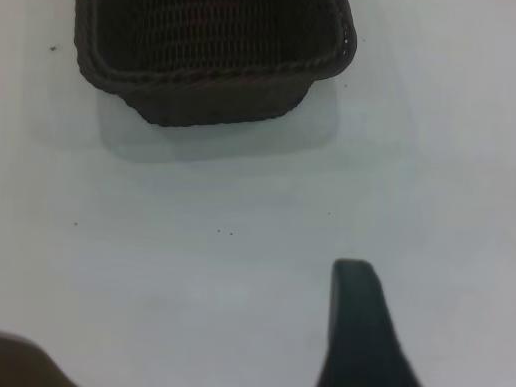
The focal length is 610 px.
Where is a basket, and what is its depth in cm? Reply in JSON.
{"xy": [213, 18], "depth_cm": 57.4}
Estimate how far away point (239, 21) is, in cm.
57.4
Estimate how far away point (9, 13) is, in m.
0.567
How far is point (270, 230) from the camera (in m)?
0.471
